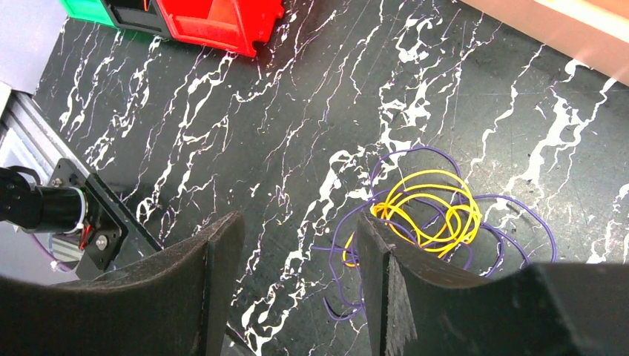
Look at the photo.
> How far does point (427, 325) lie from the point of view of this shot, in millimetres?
Around 60 mm.
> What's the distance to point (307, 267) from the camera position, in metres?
Around 0.300 m.
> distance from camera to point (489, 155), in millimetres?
Around 244 mm.
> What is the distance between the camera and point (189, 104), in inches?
Around 15.4 in.
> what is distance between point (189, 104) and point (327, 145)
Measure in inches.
Around 7.7 in.
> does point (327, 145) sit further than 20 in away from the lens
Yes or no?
No.
